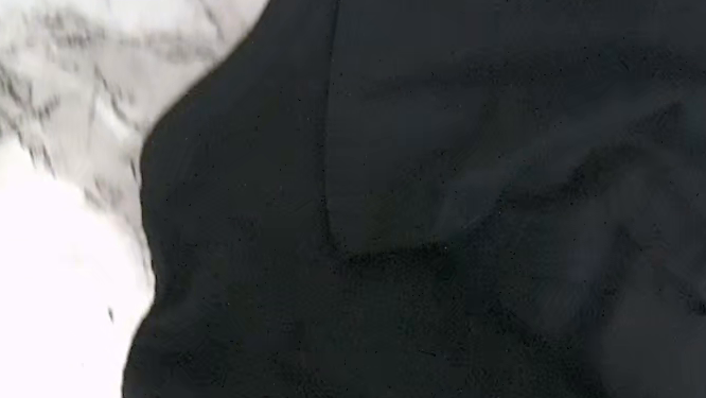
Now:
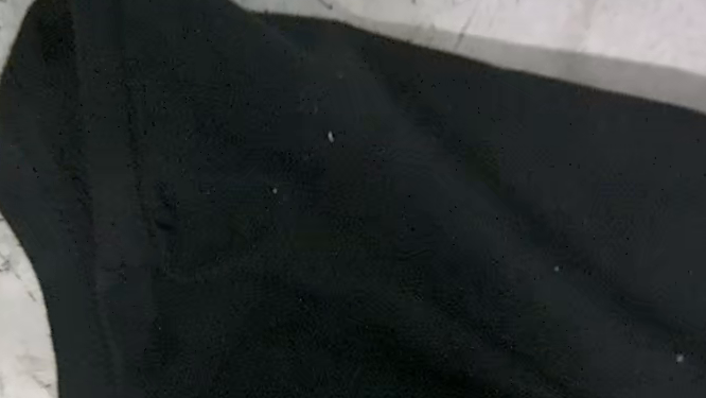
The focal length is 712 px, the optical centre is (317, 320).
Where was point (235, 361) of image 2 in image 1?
out of view
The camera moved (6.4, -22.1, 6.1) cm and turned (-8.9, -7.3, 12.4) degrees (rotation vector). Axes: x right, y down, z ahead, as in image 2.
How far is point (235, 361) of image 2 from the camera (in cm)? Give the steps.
In image 1: out of view, so can't triangulate
Estimated depth ≈ 18.0 cm
